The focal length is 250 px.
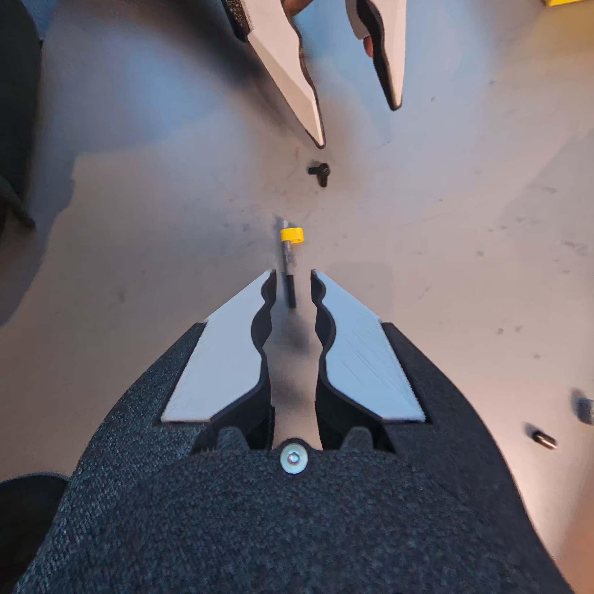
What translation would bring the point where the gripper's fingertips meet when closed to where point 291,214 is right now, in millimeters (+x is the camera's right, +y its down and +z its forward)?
(-4, -45, 27)

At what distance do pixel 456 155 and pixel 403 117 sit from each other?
0.050 meters

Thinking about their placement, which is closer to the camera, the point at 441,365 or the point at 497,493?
the point at 497,493

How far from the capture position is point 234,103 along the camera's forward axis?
19.5cm

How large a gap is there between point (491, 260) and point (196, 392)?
20.2 centimetres

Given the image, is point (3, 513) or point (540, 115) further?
point (540, 115)

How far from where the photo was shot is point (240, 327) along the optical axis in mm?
92

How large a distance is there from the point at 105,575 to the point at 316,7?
0.337 m

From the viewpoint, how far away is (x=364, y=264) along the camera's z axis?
0.571 feet

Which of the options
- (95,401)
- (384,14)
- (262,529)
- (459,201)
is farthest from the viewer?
(459,201)

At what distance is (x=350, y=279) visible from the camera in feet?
0.565

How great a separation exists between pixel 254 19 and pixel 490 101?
18.7cm

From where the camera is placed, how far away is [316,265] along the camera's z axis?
0.570ft

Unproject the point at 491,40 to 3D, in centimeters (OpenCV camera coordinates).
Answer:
(16.0, -21.1, 20.5)

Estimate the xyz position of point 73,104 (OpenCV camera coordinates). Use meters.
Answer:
(-0.173, -0.150, 0.193)

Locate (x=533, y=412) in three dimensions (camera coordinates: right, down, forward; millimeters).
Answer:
(150, 73, 158)

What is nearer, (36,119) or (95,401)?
(95,401)

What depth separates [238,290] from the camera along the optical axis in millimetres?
170

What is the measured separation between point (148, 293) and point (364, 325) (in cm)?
14.8

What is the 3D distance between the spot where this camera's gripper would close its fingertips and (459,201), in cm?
13.4

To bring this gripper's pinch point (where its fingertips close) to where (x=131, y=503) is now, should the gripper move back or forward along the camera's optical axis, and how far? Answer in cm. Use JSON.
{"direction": "back", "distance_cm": 10.8}

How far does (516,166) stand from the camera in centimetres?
18.6

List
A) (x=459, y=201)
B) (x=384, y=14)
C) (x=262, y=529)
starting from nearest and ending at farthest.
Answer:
(x=262, y=529)
(x=384, y=14)
(x=459, y=201)

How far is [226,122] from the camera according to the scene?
0.629 ft

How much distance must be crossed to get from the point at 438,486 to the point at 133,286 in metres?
0.190

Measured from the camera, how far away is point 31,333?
164 millimetres

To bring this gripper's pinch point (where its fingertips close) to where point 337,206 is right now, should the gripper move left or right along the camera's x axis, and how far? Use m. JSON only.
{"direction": "right", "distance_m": 0.029}
